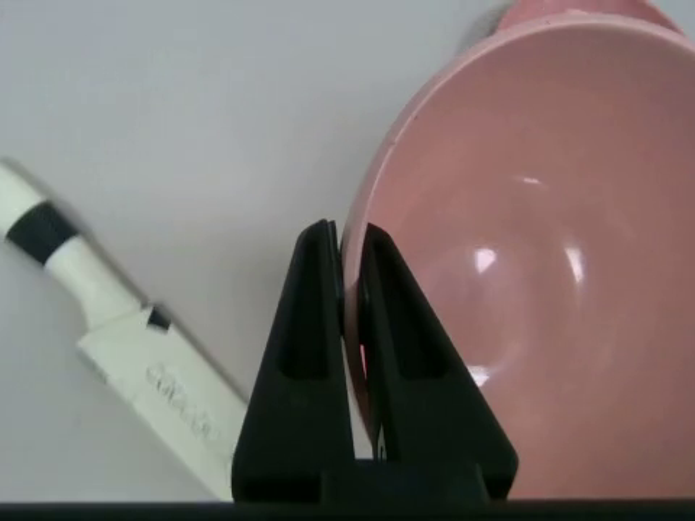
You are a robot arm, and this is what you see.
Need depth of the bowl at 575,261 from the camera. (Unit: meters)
Its depth is about 0.167 meters.
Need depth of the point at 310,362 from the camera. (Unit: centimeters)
The depth is 8.6 centimeters.
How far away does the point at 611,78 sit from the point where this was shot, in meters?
About 0.136 meters from the camera.
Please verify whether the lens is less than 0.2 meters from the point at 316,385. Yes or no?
yes
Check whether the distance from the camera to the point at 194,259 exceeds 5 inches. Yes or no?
yes
